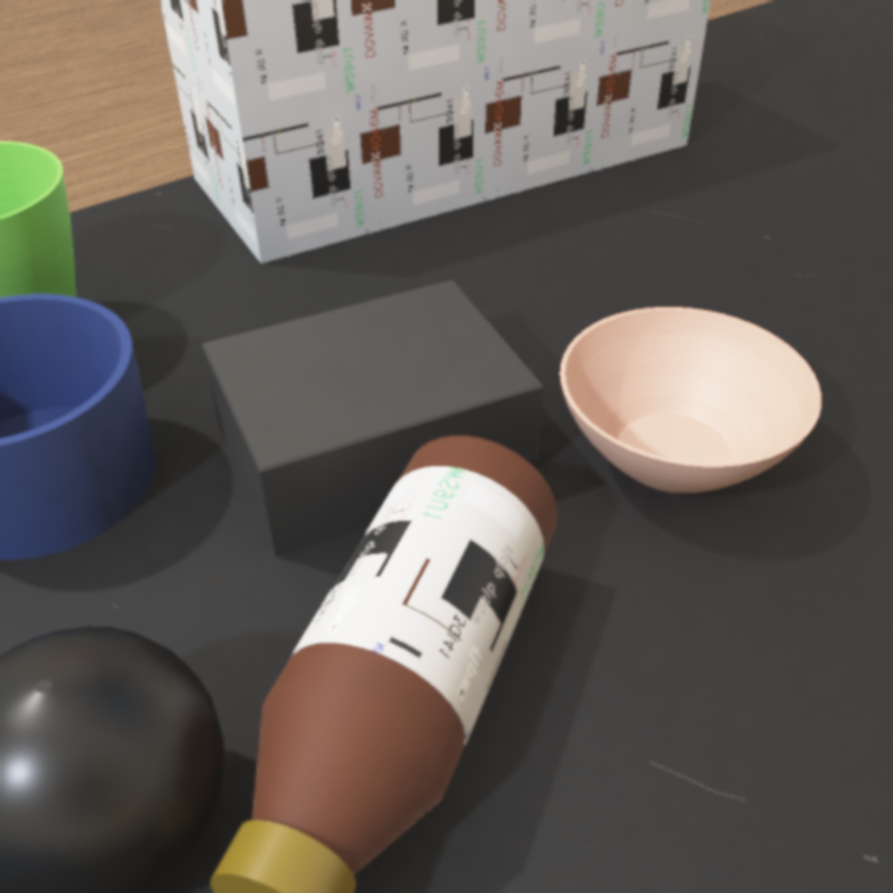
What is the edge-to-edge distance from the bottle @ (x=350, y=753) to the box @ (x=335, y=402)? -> Approximately 0.009 m.
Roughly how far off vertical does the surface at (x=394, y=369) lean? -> Approximately 90°.
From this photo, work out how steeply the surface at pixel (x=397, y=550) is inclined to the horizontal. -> Approximately 14°.
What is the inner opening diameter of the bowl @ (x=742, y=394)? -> Approximately 0.086 m.
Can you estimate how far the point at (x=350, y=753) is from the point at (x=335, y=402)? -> Approximately 0.134 m.
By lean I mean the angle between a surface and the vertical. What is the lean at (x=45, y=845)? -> Approximately 28°.
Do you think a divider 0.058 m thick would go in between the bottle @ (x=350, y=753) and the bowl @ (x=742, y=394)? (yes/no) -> No.
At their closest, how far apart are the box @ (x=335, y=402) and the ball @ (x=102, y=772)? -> Approximately 0.068 m.
